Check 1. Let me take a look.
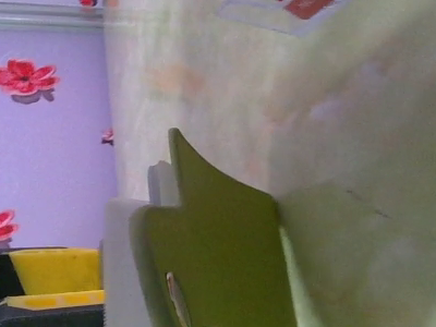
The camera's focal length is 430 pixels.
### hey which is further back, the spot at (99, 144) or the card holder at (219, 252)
spot at (99, 144)

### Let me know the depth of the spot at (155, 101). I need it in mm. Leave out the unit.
377

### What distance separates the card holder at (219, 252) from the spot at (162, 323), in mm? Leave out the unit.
59

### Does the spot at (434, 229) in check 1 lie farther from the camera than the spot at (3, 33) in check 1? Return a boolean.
false

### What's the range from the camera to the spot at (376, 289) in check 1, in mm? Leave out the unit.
122

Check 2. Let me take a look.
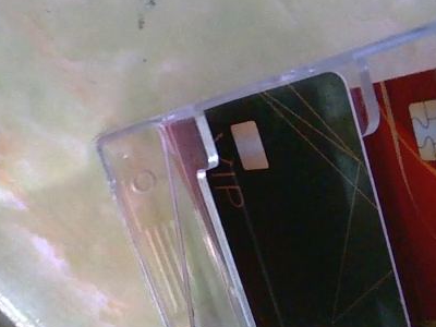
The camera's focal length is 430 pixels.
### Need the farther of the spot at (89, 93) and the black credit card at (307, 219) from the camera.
spot at (89, 93)

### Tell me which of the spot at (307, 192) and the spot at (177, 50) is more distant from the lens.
spot at (177, 50)

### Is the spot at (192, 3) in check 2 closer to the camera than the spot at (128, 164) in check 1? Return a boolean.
true

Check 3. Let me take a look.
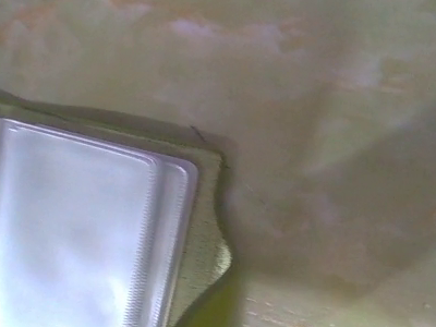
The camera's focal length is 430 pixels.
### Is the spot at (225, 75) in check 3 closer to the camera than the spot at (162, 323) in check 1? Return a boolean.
false

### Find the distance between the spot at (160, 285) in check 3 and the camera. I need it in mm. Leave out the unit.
132

